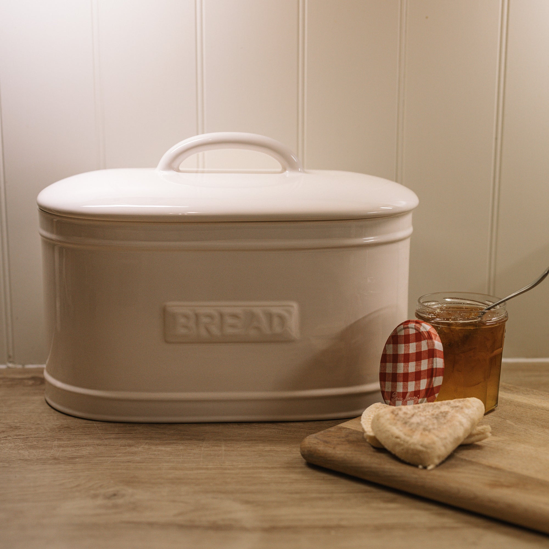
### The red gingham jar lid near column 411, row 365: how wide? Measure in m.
About 0.075 m, judging by the image.

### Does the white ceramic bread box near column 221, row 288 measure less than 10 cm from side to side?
nope

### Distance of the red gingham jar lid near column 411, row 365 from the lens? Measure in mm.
Roughly 787 mm from the viewpoint.

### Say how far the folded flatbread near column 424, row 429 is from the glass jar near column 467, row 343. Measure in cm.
Approximately 11.8 cm.

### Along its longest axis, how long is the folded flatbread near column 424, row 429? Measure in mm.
My estimate is 100 mm.

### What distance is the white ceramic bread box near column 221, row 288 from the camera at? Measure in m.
The depth is 0.801 m.

